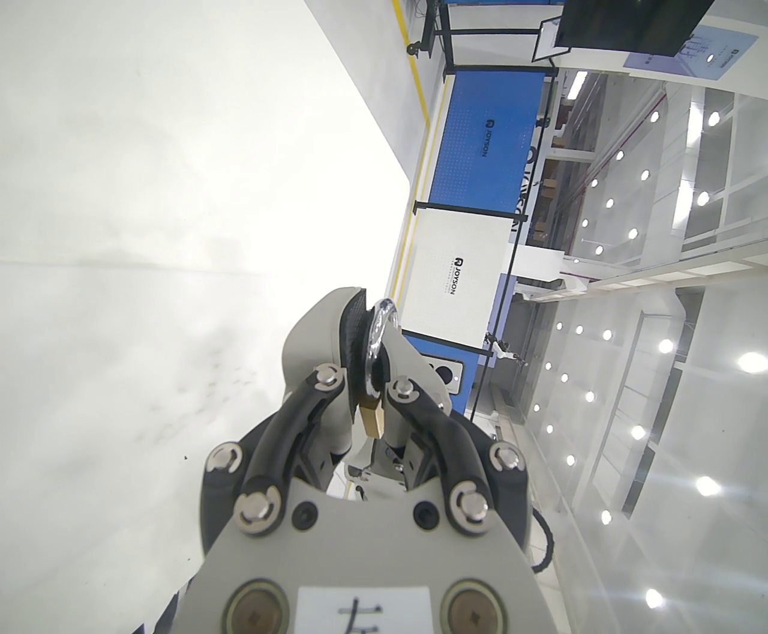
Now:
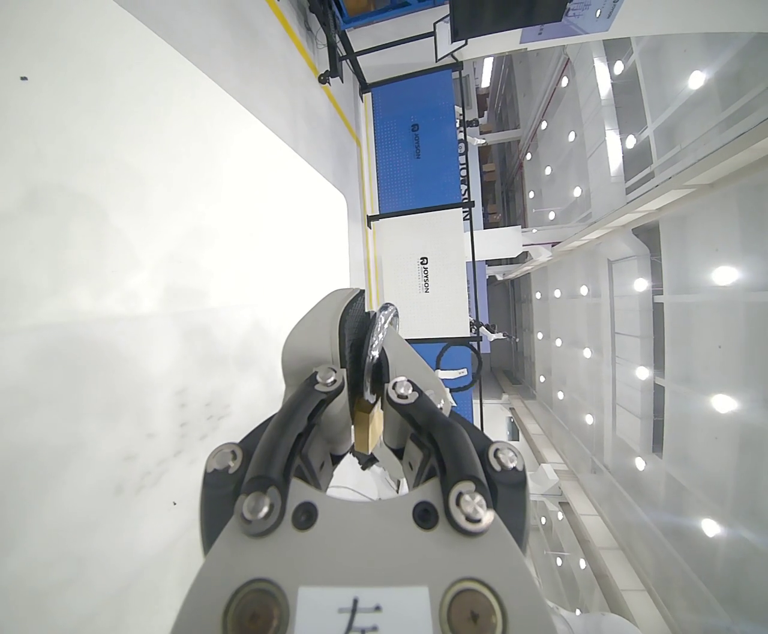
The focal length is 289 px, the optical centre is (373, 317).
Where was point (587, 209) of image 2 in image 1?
[637, 254]
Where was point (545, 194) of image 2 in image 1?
[599, 226]
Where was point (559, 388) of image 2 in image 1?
[550, 422]
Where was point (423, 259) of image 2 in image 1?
[458, 260]
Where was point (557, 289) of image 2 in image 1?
[581, 325]
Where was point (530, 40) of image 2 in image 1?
[634, 66]
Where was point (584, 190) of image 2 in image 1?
[640, 234]
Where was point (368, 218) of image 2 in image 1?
[416, 204]
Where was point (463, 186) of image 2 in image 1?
[522, 197]
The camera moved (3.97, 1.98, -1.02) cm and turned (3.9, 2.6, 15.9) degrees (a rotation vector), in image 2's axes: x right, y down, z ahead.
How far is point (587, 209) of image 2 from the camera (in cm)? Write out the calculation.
In image 1: (637, 254)
Lens distortion: too large to triangulate
Depth ≈ 409.8 cm
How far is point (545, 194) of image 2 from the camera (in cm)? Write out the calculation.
In image 1: (599, 226)
Lens distortion: too large to triangulate
Depth ≈ 505.9 cm
